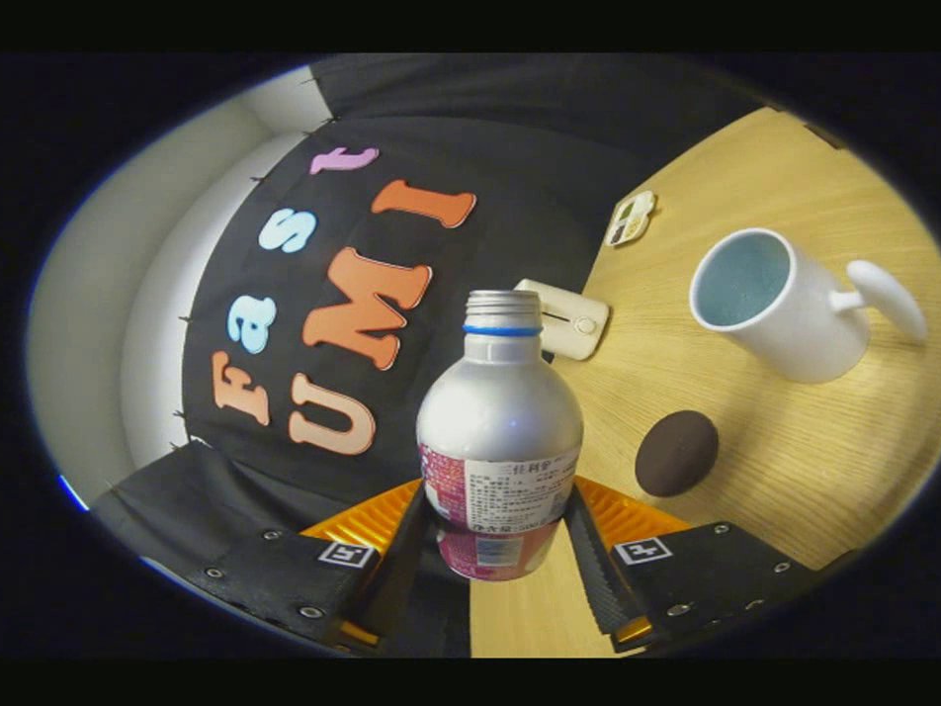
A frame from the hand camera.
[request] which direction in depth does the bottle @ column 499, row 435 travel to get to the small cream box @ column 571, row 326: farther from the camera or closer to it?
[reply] farther
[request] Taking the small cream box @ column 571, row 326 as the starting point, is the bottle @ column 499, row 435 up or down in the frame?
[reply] down
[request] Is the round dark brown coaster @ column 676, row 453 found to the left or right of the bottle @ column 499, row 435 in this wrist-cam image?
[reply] right
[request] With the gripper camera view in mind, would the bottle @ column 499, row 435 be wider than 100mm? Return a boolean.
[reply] false
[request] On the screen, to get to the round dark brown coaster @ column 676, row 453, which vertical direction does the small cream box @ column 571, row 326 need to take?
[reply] down
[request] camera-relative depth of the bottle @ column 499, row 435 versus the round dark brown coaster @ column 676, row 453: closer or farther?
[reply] closer
